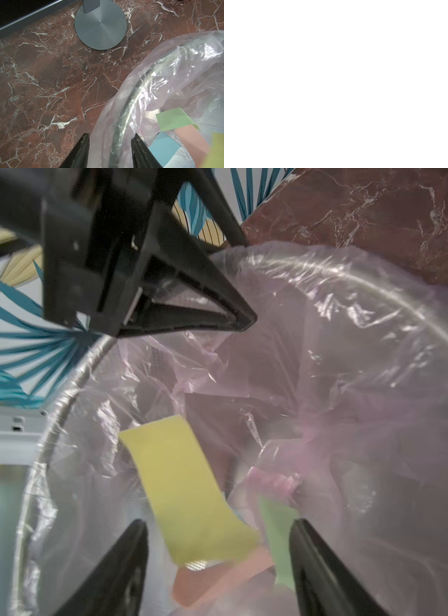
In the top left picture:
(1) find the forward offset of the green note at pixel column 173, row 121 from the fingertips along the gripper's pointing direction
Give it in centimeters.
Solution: Approx. 8.1 cm.
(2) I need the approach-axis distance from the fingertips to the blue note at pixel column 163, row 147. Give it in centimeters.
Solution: About 8.1 cm.
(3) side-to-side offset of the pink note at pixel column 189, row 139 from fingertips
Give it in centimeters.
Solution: 15.6 cm to the right to line up with the pink note at pixel column 189, row 139.
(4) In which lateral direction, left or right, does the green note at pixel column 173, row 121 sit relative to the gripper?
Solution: From what I can see, right.
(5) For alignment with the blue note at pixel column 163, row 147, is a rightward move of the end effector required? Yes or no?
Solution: Yes
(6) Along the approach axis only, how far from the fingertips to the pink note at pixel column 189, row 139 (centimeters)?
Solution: 5.5 cm ahead.
